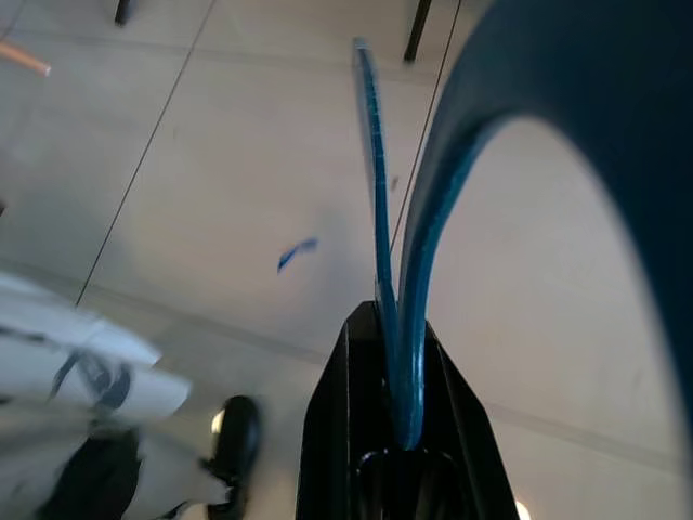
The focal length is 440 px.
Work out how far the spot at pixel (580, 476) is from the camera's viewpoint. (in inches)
23.4
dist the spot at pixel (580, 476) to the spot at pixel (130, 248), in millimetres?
868
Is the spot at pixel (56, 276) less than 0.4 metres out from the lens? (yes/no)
No
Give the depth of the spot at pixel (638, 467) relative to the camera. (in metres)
0.583
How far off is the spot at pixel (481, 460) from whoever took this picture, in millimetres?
64
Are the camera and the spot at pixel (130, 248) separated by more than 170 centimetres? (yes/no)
No
